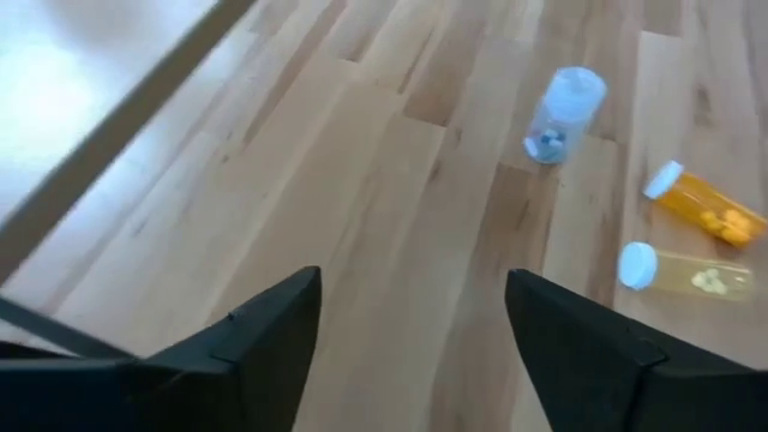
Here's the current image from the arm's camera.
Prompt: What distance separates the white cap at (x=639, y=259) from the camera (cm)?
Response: 22.4

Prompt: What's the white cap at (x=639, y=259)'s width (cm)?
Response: 2.1

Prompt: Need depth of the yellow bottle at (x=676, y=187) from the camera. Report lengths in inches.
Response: 9.7

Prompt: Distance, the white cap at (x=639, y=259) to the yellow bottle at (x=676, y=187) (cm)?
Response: 6.2

